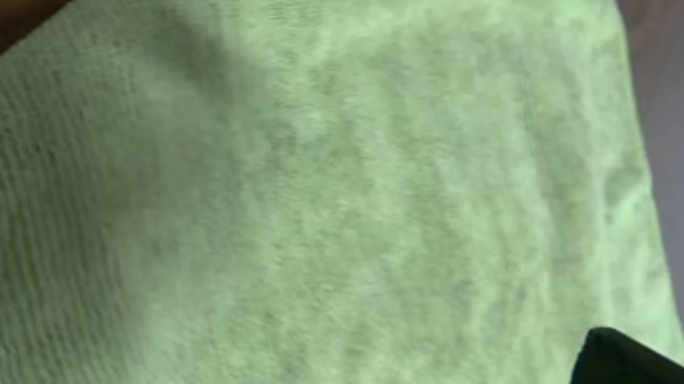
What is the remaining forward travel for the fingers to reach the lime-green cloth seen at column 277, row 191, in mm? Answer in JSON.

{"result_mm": 67}

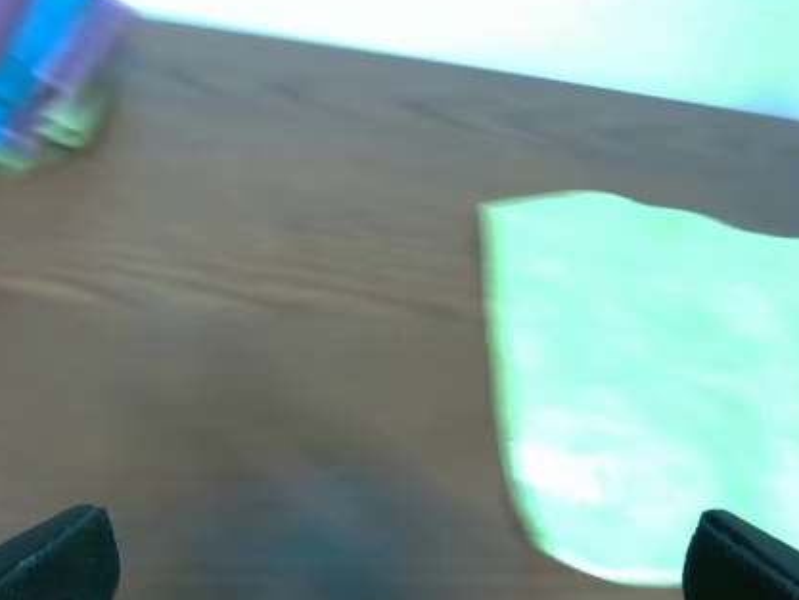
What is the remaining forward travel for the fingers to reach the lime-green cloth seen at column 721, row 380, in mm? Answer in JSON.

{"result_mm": 239}

